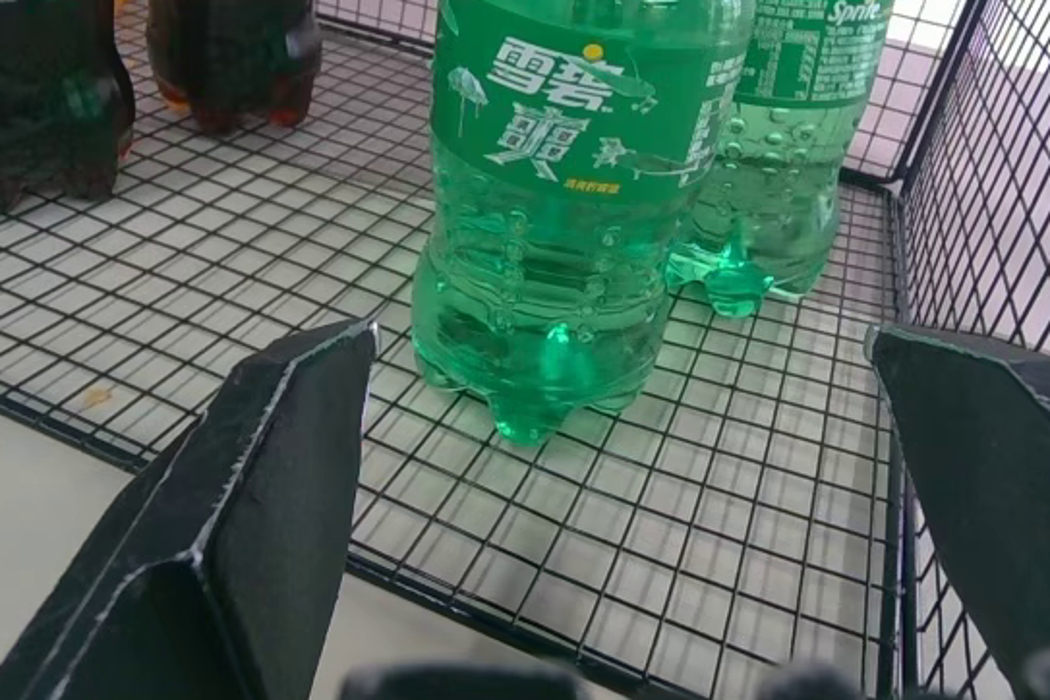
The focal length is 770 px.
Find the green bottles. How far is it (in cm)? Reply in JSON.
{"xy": [588, 126], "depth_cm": 15.3}
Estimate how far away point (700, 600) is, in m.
0.17
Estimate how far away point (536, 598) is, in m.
0.17
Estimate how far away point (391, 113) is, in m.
0.35
